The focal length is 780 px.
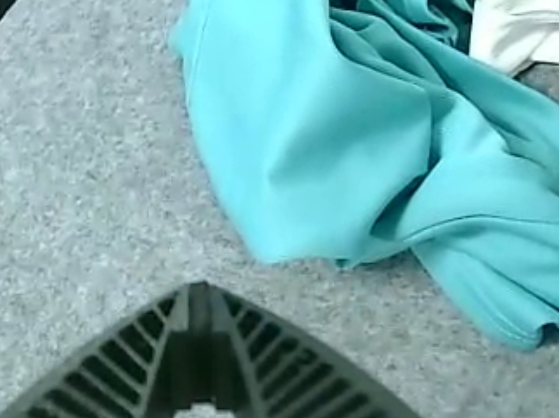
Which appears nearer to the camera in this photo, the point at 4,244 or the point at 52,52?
the point at 4,244

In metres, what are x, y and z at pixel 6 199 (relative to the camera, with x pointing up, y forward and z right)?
(0.005, 0.388, -0.137)

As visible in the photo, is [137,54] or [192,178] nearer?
[192,178]

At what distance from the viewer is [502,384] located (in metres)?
0.248

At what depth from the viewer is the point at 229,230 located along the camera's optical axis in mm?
320

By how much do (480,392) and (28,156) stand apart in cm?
25.6

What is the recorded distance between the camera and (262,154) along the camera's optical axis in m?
0.250

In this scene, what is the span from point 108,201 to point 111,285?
0.044 m

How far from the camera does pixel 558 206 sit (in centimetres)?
22.8

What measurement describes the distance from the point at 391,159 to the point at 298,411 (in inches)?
6.15

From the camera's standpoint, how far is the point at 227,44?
0.293 metres

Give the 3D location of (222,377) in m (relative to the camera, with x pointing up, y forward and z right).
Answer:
(-0.026, 0.120, -0.009)

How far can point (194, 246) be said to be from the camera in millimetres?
324

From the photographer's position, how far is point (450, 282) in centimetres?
25.5

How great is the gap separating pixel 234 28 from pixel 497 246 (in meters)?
0.127

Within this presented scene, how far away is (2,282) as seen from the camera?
1.187 ft

